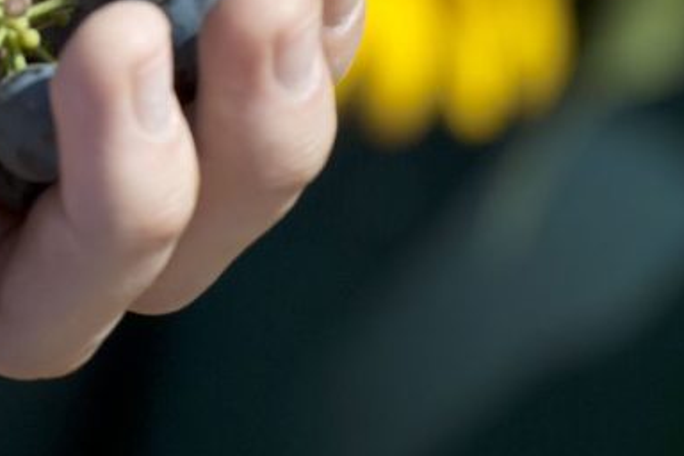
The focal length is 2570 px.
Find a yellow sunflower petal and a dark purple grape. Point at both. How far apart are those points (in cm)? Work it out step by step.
Yellow sunflower petal: at (399, 45), depth ~ 46.6 cm
Dark purple grape: at (25, 125), depth ~ 33.8 cm
Difference across the image ~ 6.9 cm
Depth difference = 46.6 - 33.8 = 12.8 cm
Straight-line distance = sqrt(difference across the image**2 + depth difference**2) = sqrt(6.9**2 + 12.8**2) = 14.5 cm
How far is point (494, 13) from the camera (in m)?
0.467
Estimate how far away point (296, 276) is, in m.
0.572
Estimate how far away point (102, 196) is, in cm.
33.3
